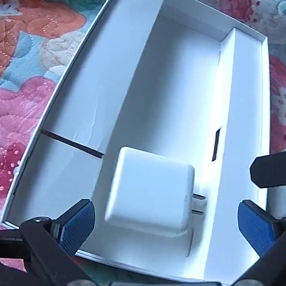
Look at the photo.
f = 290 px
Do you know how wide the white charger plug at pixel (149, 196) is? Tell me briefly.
Looks like 2 in.
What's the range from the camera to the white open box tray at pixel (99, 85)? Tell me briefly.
Depth: 8 in.
